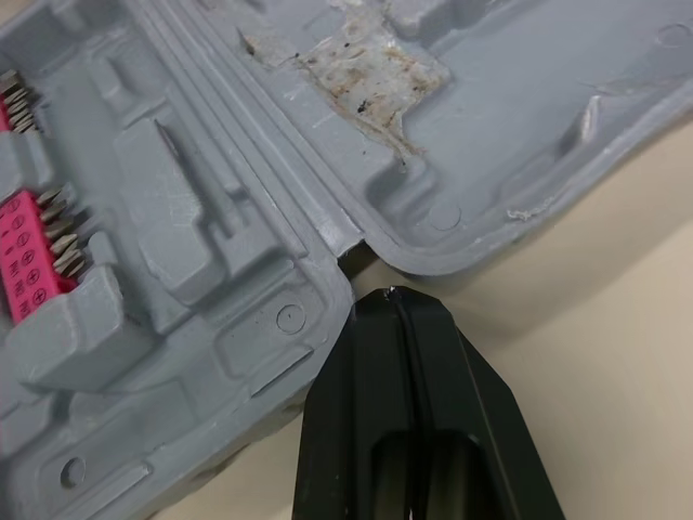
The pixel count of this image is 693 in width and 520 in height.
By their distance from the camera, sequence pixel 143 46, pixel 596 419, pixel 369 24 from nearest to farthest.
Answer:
pixel 596 419, pixel 369 24, pixel 143 46

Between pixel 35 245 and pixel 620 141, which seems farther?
pixel 35 245

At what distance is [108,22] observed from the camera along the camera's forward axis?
18.2 cm

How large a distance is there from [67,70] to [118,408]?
0.480ft

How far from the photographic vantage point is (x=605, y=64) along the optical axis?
11.0 cm

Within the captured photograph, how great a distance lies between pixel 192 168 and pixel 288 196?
42mm

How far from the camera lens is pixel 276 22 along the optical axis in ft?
0.505

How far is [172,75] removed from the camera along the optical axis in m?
0.140

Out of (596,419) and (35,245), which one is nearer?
(596,419)

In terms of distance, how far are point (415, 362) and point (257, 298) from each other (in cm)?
5.5

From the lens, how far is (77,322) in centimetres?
11.0

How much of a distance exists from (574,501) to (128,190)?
5.34 inches

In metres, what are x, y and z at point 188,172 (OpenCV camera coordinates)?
(-0.048, -0.027, 0.129)

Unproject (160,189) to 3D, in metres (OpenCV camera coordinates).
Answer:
(-0.054, -0.021, 0.123)

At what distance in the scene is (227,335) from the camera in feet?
0.358

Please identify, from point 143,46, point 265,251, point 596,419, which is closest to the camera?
point 596,419

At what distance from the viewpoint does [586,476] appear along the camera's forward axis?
8.8cm

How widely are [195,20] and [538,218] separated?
13.0 centimetres

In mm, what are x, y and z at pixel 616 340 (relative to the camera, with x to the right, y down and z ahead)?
(60, 18, 96)

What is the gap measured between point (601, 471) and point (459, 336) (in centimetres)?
4.5

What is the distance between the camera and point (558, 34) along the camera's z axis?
0.118m

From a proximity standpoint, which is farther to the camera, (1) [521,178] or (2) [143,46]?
(2) [143,46]

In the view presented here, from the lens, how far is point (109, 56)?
0.173 metres
